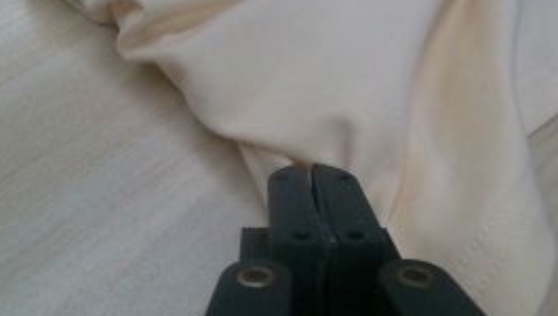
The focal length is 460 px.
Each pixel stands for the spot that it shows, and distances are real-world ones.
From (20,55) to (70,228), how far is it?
57mm

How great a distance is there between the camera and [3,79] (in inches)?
4.86

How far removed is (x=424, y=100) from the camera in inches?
5.50

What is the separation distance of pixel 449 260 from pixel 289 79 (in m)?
0.058

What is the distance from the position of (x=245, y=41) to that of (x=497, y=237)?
0.077 meters

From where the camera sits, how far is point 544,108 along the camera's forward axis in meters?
0.160

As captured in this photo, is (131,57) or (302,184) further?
(131,57)

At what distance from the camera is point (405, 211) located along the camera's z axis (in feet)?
0.366

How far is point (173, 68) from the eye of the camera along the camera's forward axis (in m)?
0.112

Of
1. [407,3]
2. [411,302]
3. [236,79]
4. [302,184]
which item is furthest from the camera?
[407,3]

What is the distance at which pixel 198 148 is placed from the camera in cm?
11.9

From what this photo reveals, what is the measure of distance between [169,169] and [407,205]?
0.061m

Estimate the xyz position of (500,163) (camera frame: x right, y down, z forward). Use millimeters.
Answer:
(56, 1, 117)

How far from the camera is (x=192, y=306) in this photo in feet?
0.335

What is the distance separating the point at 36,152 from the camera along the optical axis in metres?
0.114

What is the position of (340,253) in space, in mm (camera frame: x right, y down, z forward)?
(10, 15, 73)

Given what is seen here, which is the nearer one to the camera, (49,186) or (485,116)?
(49,186)

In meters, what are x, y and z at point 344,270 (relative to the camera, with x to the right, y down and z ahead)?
(0.010, 0.018, 0.074)

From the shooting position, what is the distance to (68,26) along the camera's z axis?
138 mm

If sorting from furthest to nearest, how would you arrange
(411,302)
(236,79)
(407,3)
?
(407,3) → (236,79) → (411,302)

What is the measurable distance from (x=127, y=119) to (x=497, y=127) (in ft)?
0.332

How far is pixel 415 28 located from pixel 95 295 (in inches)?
4.56

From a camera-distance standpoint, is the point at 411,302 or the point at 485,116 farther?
the point at 485,116
